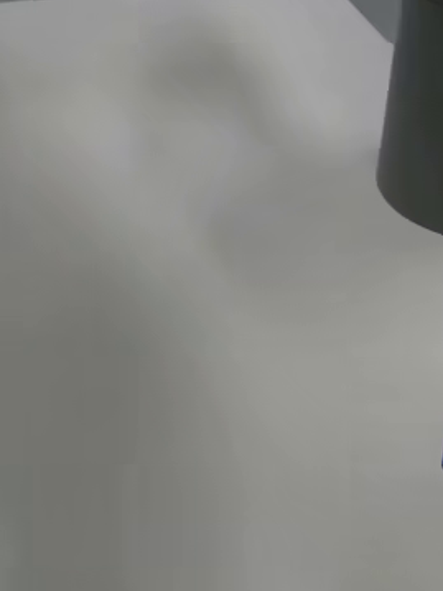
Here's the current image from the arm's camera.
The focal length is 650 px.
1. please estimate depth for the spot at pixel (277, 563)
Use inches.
16.2in.
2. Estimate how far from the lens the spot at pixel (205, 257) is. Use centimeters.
59.1cm.
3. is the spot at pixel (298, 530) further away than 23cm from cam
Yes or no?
Yes.
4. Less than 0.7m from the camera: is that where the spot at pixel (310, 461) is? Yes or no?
Yes.
